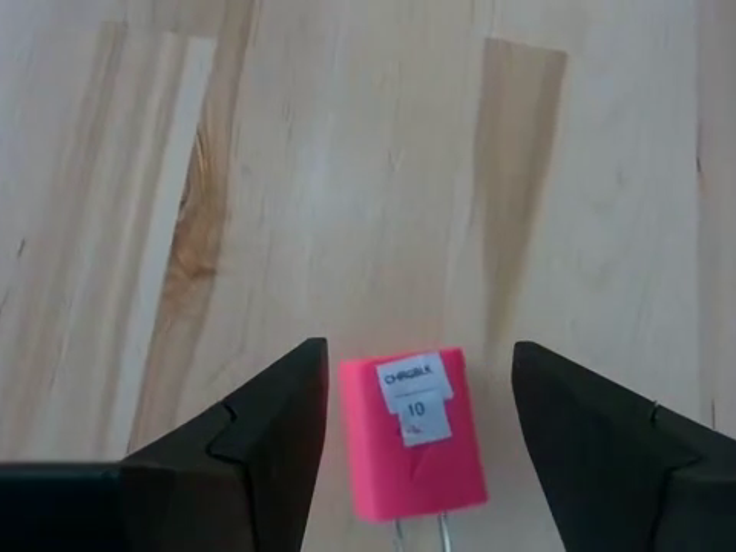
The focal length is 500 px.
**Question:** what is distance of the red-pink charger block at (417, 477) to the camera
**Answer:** 118 millimetres

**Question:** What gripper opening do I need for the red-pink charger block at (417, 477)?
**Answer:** 31 millimetres

